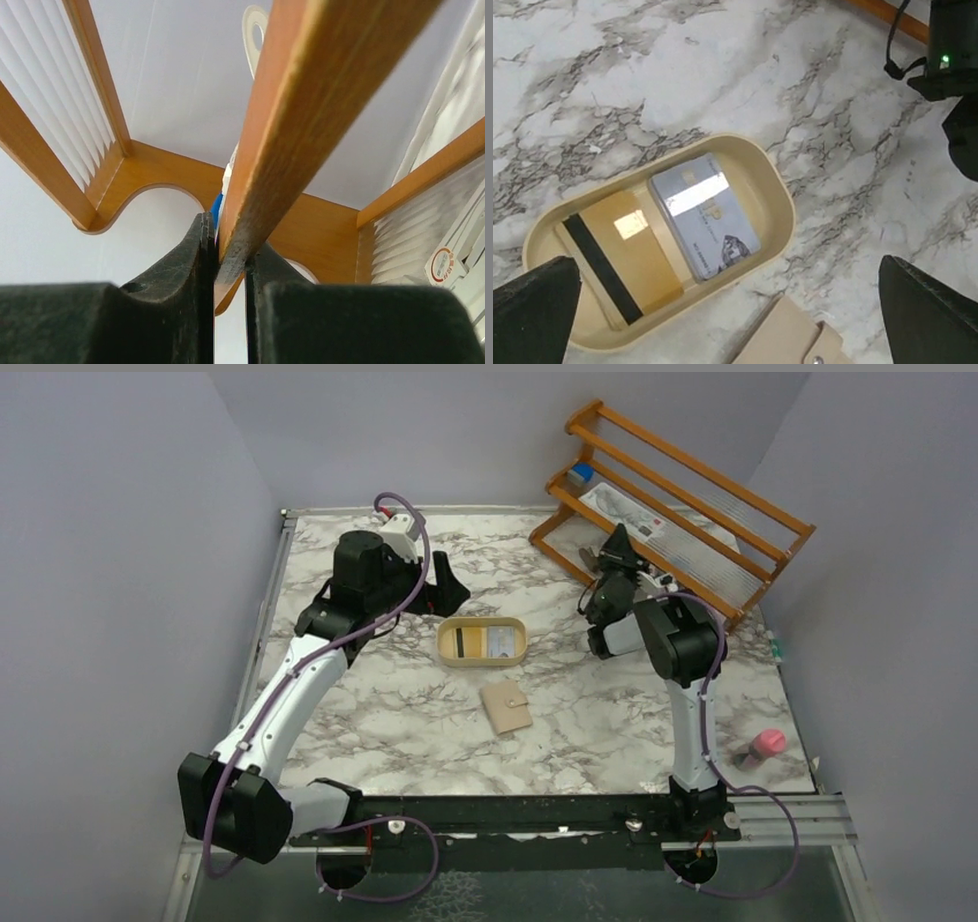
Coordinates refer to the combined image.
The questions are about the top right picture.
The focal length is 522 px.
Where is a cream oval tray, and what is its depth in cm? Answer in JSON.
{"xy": [779, 190], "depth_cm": 41.0}
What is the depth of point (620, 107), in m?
0.403
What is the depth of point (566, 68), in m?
0.394
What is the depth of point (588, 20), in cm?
41.0
